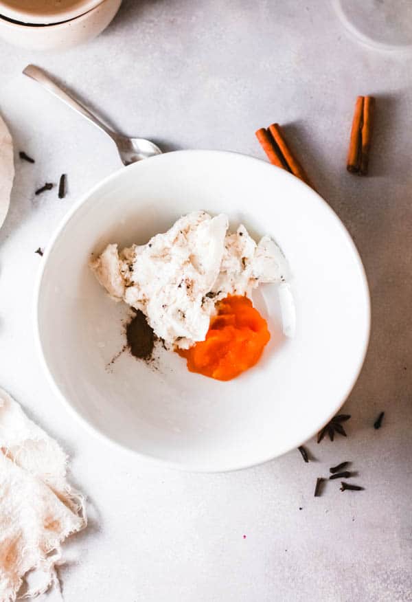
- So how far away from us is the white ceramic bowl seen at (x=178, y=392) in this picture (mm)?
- 722 millimeters
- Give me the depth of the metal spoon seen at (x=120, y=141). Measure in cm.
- 73.0 centimeters
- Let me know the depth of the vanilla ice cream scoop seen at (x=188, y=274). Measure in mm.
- 678 millimeters
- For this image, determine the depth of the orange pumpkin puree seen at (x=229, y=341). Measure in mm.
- 691 millimeters
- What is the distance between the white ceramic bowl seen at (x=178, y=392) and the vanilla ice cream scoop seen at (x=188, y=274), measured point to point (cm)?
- 10.2 centimeters
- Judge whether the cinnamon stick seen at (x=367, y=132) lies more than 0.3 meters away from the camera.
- Yes
